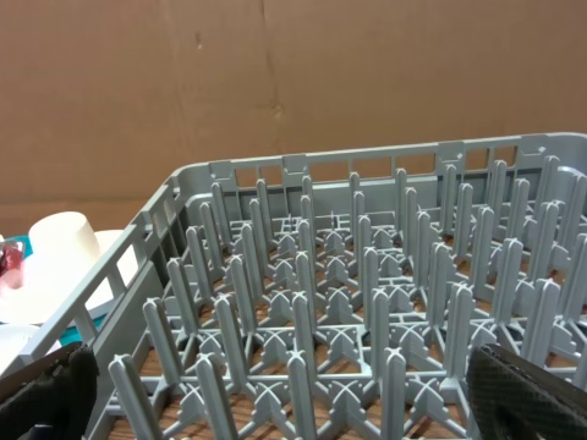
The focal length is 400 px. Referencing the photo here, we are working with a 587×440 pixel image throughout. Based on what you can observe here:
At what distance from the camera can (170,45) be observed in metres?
0.571

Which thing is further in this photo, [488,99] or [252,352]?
[488,99]

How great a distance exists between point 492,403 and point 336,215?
413 mm

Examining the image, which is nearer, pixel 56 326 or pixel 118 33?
pixel 56 326

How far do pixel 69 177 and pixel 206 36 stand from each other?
38.3cm

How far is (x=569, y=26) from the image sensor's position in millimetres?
472

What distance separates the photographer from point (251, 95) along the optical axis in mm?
581

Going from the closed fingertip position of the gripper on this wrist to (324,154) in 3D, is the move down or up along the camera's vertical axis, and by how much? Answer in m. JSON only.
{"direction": "up", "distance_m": 0.113}

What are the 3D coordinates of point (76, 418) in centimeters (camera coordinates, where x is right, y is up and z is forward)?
(-4.8, -4.4, 8.5)

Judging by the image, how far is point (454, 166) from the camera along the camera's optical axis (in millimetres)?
463

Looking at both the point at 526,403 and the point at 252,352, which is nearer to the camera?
the point at 526,403

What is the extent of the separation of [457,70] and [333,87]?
161 mm

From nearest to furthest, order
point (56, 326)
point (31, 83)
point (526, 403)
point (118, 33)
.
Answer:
point (526, 403), point (56, 326), point (118, 33), point (31, 83)

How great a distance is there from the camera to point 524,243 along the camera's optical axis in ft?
1.424

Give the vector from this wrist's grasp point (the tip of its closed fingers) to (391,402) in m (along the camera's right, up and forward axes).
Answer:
(0.056, -0.065, 0.122)

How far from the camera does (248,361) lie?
0.321 metres

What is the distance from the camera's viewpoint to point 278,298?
1.219ft

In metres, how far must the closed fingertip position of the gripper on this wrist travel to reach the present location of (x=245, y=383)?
0.227

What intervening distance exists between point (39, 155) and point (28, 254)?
0.885 feet

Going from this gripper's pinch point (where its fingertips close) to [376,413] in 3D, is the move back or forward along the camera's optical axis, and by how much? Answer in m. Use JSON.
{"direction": "forward", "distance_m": 0.176}

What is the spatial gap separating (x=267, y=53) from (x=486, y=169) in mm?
324

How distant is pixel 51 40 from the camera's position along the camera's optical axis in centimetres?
60.5

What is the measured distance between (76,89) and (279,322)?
21.03 inches

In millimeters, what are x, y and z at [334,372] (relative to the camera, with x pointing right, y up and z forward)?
(32, -118, 309)

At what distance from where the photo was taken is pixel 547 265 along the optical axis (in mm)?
384

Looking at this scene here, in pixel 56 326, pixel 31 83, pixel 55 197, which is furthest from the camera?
pixel 55 197

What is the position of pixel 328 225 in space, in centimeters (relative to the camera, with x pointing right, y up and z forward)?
(4.3, -0.7, 50.1)
